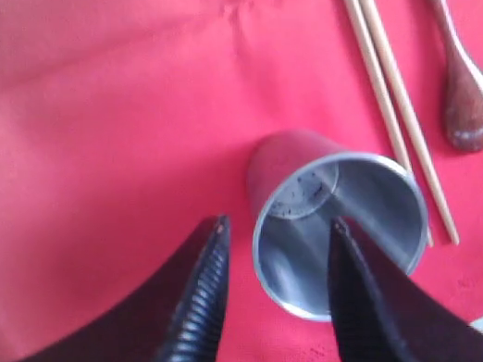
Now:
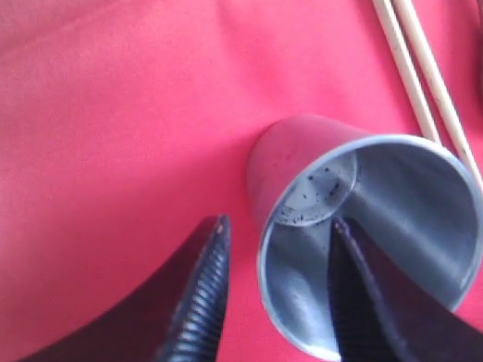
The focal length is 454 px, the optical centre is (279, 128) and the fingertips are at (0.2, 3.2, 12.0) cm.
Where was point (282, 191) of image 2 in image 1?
[275, 189]
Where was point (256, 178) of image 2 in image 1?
[254, 177]
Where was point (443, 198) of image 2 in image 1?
[400, 203]
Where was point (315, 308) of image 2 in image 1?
[294, 279]
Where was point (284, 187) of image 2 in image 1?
[277, 186]
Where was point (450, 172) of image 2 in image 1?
[403, 183]
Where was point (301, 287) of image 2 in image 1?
[284, 263]
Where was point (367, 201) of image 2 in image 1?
[344, 202]
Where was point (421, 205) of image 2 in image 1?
[385, 209]
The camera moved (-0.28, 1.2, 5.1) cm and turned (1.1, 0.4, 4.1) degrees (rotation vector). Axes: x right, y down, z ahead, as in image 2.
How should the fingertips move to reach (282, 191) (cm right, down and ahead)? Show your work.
Same point in image 1: (275, 189)
Lens distortion: small
Without the rotation = (275, 189) rotated by (-1.1, -0.4, -4.1) degrees = (277, 198)
Parallax in y = 198 - 191 = 7 px, too small to triangulate
Depth by eye ~ 13.5 cm
Right of the camera = (x - centre x) * depth / focal length = (282 - 279) * 13.5 / 454 = 0.1 cm
Down from the camera = (y - centre y) * depth / focal length = (191 - 128) * 13.5 / 454 = 1.9 cm
From the fingertips = (right, down, depth) - fingertips = (0.1, 1.9, 13.5) - (0.2, 3.2, 12.0) = (-0.1, -1.3, 1.5) cm
Is that point where the fingertips would close? no
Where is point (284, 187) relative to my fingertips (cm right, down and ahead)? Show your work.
Same point in image 1: (277, 186)
Lens distortion: small
Without the rotation = (277, 186) rotated by (-1.1, -0.4, -4.1) degrees = (278, 195)
Parallax in y = 195 - 187 = 8 px, too small to triangulate
Depth by eye ~ 13.5 cm
Right of the camera = (x - centre x) * depth / focal length = (284 - 279) * 13.5 / 454 = 0.1 cm
Down from the camera = (y - centre y) * depth / focal length = (187 - 128) * 13.5 / 454 = 1.8 cm
From the fingertips = (right, down, depth) - fingertips = (0.1, 1.8, 13.5) - (0.2, 3.2, 12.0) = (-0.1, -1.4, 1.5) cm
Is that point where the fingertips would close? no
